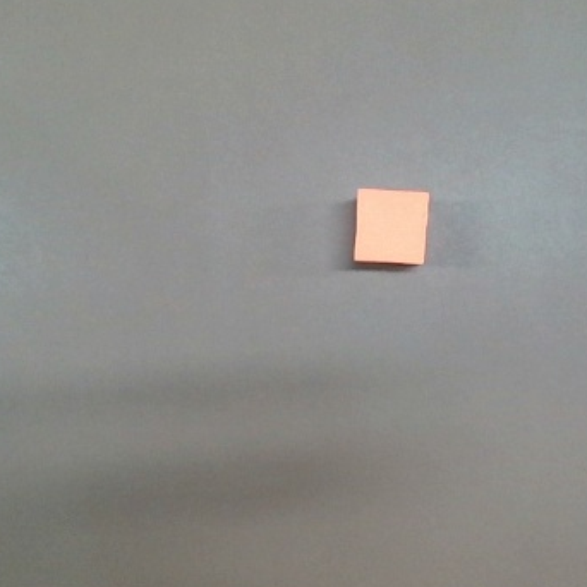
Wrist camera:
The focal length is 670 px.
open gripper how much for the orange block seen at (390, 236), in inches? Approximately 2.3 in
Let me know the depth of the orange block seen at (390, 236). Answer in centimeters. Approximately 56.6 cm
